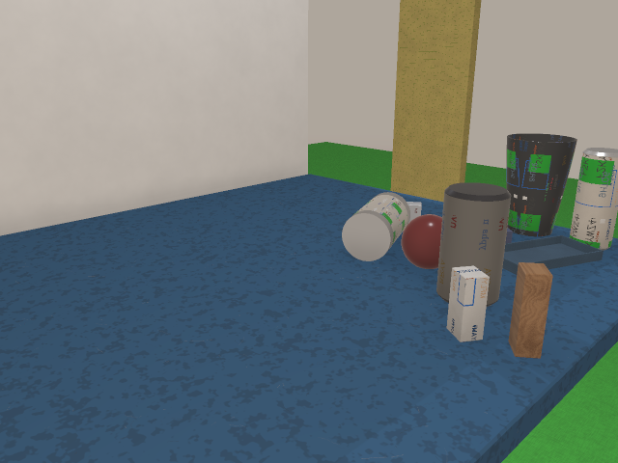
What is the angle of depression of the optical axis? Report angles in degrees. approx. 18 degrees
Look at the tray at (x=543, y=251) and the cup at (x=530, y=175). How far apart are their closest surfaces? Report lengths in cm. approx. 3 cm
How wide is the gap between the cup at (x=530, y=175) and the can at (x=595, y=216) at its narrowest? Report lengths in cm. approx. 2 cm
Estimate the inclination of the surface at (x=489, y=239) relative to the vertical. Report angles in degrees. approx. 0 degrees
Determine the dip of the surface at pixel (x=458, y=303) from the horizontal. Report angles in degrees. approx. 90 degrees
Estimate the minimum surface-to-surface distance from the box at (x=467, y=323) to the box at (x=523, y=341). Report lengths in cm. approx. 2 cm
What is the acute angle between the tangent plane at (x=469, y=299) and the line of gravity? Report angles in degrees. approx. 0 degrees
